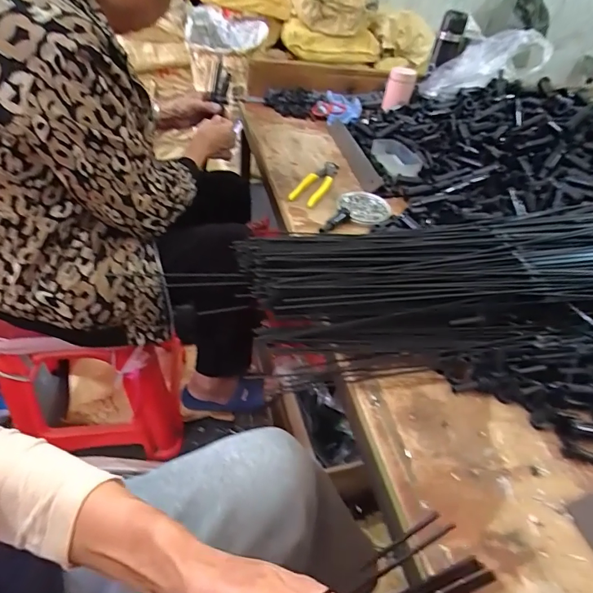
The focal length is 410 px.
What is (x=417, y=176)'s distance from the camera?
0.79 metres

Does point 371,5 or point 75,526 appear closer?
point 75,526

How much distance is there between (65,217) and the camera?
660 millimetres

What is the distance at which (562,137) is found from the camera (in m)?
0.74

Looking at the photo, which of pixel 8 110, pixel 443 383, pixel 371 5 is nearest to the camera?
pixel 443 383

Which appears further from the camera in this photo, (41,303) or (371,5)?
(371,5)

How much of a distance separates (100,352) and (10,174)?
390 mm

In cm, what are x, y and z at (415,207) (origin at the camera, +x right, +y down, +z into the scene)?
(21.3, -16.1, 73.3)

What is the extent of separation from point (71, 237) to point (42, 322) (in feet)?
0.51

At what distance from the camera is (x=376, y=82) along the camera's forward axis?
3.606ft

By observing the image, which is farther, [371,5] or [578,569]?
[371,5]

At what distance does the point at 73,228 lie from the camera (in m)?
0.67

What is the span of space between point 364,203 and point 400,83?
1.586 ft

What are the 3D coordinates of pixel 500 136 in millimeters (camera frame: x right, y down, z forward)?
(391, -308, 783)

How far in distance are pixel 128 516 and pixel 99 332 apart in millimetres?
501

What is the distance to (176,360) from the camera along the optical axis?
1336mm

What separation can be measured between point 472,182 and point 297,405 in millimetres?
636

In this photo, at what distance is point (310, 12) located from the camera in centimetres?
183.7

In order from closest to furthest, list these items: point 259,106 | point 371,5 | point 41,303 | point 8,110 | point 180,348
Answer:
point 8,110 → point 41,303 → point 259,106 → point 180,348 → point 371,5

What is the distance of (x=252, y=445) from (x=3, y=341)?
2.056ft

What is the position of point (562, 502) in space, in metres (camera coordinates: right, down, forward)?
(0.242, 0.188, 0.371)

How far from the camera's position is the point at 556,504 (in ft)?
1.22

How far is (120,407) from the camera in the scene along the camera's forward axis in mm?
1140
